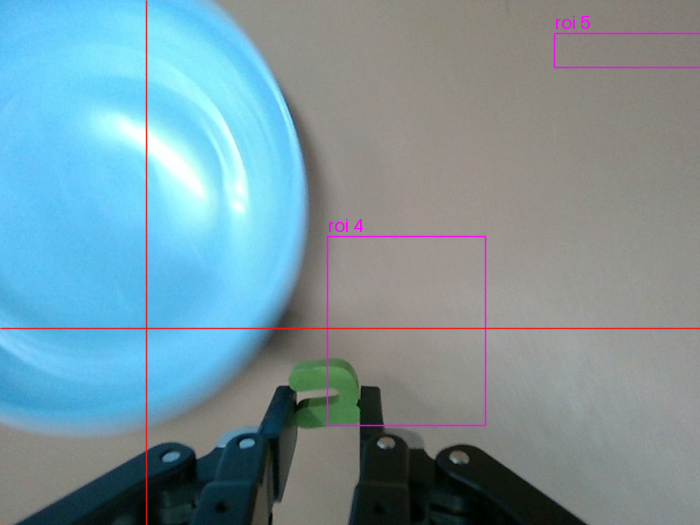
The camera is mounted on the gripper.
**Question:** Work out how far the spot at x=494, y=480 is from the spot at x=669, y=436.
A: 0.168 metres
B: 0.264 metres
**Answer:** A

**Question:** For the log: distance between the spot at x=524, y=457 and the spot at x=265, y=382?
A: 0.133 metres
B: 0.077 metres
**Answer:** A

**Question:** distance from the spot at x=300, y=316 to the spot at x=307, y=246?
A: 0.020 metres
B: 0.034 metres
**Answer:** B

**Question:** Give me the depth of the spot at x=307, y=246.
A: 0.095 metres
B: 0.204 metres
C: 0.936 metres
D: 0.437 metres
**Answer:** B

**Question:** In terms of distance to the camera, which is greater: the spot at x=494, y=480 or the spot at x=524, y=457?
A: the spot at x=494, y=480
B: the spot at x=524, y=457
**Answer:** B

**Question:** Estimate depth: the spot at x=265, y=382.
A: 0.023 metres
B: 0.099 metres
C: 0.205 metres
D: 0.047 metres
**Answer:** C

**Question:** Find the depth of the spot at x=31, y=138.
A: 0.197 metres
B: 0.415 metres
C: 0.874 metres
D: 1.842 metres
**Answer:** A

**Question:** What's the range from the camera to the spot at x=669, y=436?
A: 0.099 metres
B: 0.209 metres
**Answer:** B

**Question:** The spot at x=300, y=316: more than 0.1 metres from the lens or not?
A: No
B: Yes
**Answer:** B

